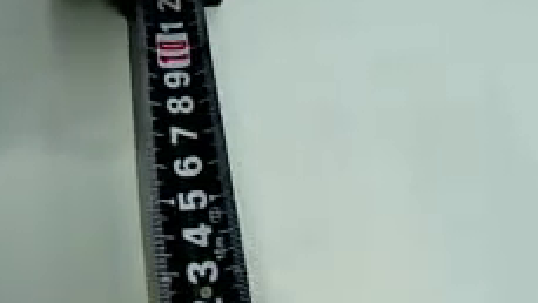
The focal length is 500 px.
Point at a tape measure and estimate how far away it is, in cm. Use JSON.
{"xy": [196, 259], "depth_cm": 12.0}
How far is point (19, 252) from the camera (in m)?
0.14
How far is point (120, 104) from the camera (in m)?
0.16
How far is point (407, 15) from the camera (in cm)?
17.6
